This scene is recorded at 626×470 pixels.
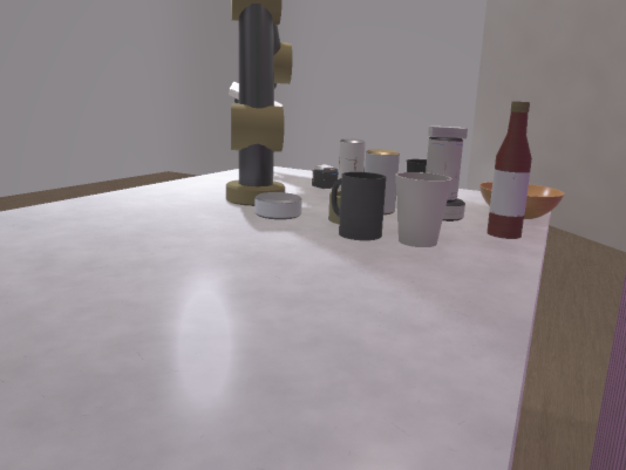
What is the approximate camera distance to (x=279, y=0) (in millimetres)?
1062

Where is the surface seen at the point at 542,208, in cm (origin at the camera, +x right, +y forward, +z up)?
(45.0, 99.6, 5.4)

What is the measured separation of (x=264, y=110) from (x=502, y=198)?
0.480m

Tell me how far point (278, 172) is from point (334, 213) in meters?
0.581

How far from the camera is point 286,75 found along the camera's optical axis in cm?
118.1

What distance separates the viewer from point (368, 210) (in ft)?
2.693

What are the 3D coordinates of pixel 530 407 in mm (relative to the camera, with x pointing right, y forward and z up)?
(842, 1992, -666)

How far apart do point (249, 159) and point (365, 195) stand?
32.2cm

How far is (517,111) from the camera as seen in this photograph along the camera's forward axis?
840 millimetres

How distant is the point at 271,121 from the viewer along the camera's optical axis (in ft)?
3.356

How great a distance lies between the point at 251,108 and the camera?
1.030 meters

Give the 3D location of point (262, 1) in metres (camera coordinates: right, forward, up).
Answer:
(-0.101, 1.059, 0.470)

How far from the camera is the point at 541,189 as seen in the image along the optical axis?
1.109 m

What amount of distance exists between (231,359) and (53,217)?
0.579 meters

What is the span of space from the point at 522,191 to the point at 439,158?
17.6cm

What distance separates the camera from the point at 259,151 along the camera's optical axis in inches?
41.04

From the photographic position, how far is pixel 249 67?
104.5 cm
